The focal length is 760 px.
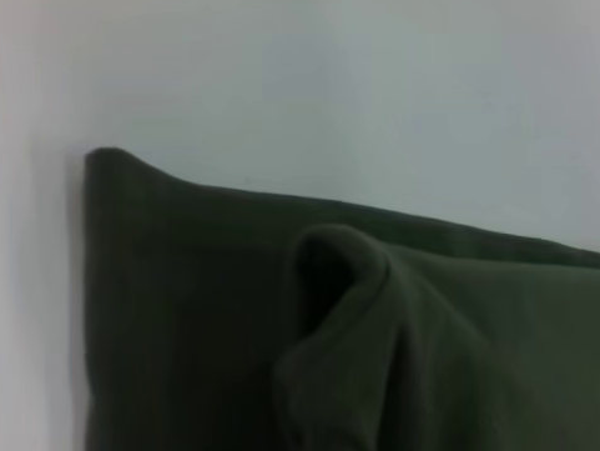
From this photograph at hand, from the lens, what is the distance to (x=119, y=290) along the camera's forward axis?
19.2cm

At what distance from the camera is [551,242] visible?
1.042 ft

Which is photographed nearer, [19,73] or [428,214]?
[19,73]

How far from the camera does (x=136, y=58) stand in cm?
22.7

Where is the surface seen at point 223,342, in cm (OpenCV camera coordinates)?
(-2.1, 3.2, 20.5)

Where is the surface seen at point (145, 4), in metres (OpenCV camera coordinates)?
(-0.048, -0.068, 0.237)

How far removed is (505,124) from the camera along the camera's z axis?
0.33m

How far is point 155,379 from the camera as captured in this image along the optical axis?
19.0 centimetres

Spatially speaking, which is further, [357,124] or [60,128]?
[357,124]

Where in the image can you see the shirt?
[387, 366]

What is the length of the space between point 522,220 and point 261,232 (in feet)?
0.45

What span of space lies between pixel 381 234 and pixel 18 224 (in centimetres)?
12.2

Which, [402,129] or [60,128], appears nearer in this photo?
[60,128]

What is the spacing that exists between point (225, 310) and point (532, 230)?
0.16 m

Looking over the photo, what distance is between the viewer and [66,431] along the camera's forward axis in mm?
173

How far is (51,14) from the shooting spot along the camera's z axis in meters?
0.21

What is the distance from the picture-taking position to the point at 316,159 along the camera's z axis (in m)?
0.26

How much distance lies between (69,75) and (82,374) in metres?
0.08
